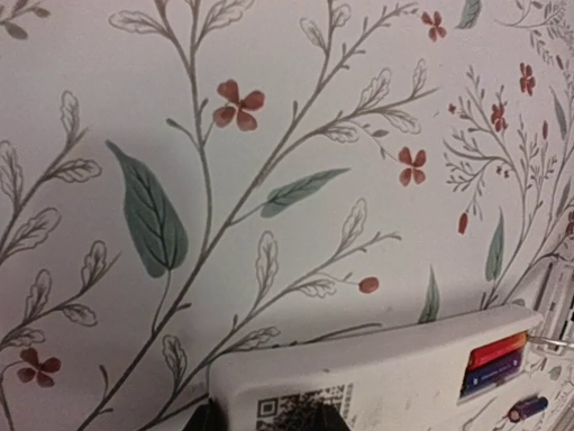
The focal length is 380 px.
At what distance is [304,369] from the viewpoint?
9.3 cm

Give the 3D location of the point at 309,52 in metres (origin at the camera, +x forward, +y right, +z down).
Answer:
(0.102, 0.007, -0.046)

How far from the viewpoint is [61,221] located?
0.262 feet

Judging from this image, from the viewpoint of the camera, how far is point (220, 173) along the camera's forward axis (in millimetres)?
96

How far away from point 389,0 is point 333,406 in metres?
0.125

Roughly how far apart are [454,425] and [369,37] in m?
0.177

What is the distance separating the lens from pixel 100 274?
8.5 centimetres

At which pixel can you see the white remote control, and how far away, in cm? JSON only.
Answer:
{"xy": [382, 395], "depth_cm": 10.2}

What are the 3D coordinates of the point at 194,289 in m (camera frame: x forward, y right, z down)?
(0.096, -0.024, 0.019)

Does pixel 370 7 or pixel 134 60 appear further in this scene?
pixel 370 7

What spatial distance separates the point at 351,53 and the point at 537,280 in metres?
0.157

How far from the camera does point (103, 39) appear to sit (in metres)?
0.079

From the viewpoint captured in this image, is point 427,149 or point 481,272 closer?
point 427,149

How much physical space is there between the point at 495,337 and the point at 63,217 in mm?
151

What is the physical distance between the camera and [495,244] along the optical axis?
151 mm

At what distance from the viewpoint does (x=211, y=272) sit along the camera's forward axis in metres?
0.098

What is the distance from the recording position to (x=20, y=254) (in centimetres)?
7.6

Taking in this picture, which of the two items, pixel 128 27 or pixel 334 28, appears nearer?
pixel 128 27
